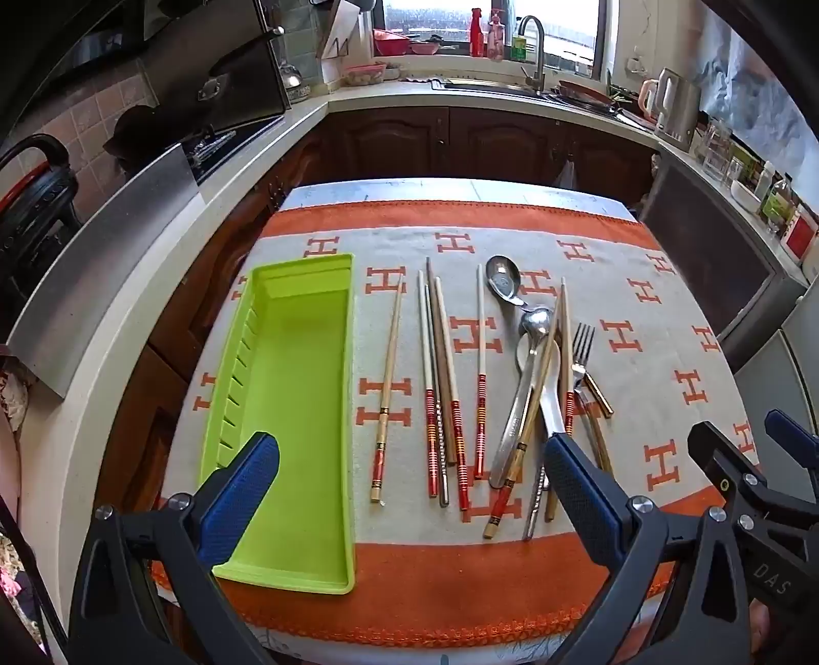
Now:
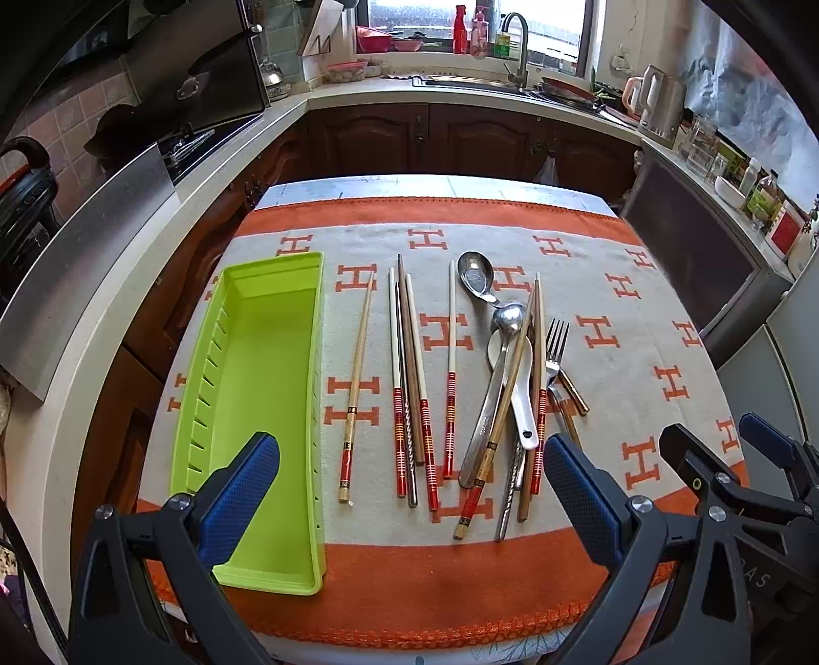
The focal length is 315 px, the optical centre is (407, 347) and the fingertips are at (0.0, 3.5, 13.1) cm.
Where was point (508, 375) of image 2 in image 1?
[537, 378]
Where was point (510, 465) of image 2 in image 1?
[538, 466]
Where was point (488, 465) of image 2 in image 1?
[518, 466]
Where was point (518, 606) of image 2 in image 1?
[542, 605]
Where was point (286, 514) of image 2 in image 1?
[319, 513]
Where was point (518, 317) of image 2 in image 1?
[546, 321]
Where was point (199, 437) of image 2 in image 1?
[228, 436]
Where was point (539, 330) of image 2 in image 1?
[565, 334]
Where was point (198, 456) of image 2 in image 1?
[226, 455]
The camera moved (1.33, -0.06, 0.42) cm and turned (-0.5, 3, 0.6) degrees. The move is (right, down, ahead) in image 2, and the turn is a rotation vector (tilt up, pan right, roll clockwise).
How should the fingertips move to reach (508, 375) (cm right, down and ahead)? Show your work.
Same point in image 1: (537, 378)
Lens distortion: too large to triangulate
Depth by eye ≈ 26.3 cm
Right of the camera ≈ 8.8 cm
Down from the camera ≈ 2.4 cm
Offset = (right, down, depth) - fingertips = (8.8, 2.4, 26.3) - (0.0, 3.5, 13.1) = (8.8, -1.1, 13.2) cm
Would closing now pinch that exact spot? no
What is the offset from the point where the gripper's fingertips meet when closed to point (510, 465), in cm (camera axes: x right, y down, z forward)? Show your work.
Same point in image 1: (538, 466)
Lens distortion: too large to triangulate
Depth by eye ≈ 22.7 cm
Right of the camera ≈ 8.1 cm
Down from the camera ≈ 9.3 cm
Offset = (right, down, depth) - fingertips = (8.1, 9.3, 22.7) - (0.0, 3.5, 13.1) = (8.1, 5.8, 9.6) cm
Would closing now pinch that exact spot? no
